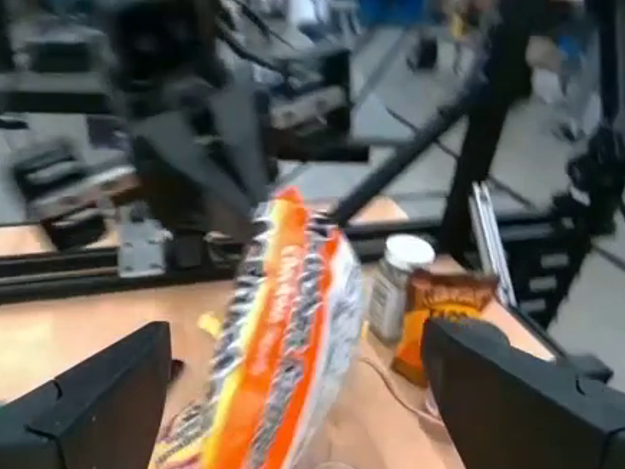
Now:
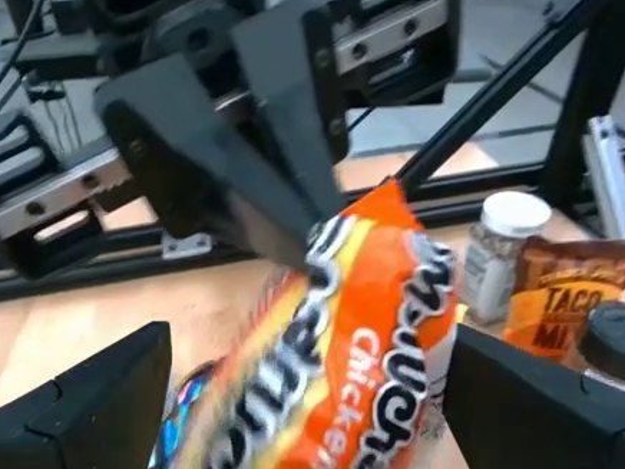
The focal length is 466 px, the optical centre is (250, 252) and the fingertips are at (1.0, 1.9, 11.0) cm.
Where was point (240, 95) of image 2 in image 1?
[212, 137]
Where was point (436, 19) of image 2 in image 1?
[337, 100]
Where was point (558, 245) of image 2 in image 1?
[436, 276]
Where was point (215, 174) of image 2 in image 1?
[197, 182]
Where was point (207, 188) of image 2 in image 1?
[189, 193]
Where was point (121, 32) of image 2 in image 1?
[132, 90]
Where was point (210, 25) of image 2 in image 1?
[195, 93]
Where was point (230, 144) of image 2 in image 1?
[206, 165]
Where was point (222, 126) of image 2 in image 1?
[202, 155]
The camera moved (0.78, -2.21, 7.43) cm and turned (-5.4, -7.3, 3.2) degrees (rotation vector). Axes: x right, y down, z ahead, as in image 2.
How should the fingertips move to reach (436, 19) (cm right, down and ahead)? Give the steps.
Same point in image 1: (337, 100)
Lens distortion: small
Without the rotation = (337, 100) rotated by (5.4, 7.3, -3.2) degrees = (394, 37)
Parallax in x = 394 − 436 = -42 px
Pixels from centre = 394 − 250 = 144 px
Depth = (focal length × move right − pixels from centre × move ahead) ÷ parallax = (466 × 0.78 − 144 × 7.43) ÷ (-42) = (363.48 − 1069.92) ÷ (-42) = -706.44 ÷ (-42) = 16.8 cm
Right of the camera = (x − centre x) × depth ÷ focal length = (436 − 250) × 16.8 ÷ 466 = 6.7 cm
Down from the camera = (y − centre y) × depth ÷ focal length = (19 − 252) × 16.8 ÷ 466 = -8.4 cm
Offset = (right, down, depth) − fingertips = (6.7, -8.4, 16.8) − (1.0, 1.9, 11.0) = (5.7, -10.3, 5.8) cm
Would the fingertips close on that exact spot? no
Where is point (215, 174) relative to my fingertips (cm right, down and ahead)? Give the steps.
Same point in image 1: (197, 182)
Lens distortion: small
Without the rotation = (197, 182) rotated by (5.4, 7.3, -3.2) degrees = (251, 138)
Parallax in x = 251 − 215 = 36 px
Pixels from centre = 251 − 250 = 1 px
Depth = (focal length × move right − pixels from centre × move ahead) ÷ parallax = (466 × 0.78 − 1 × 7.43) ÷ 36 = (363.48 − 7.43) ÷ 36 = 356.05 ÷ 36 = 9.9 cm
Right of the camera = (x − centre x) × depth ÷ focal length = (215 − 250) × 9.9 ÷ 466 = -0.7 cm
Down from the camera = (y − centre y) × depth ÷ focal length = (174 − 252) × 9.9 ÷ 466 = -1.7 cm
Offset = (right, down, depth) − fingertips = (-0.7, -1.7, 9.9) − (1.0, 1.9, 11.0) = (-1.7, -3.6, -1.1) cm
Would the fingertips close on that exact spot? no
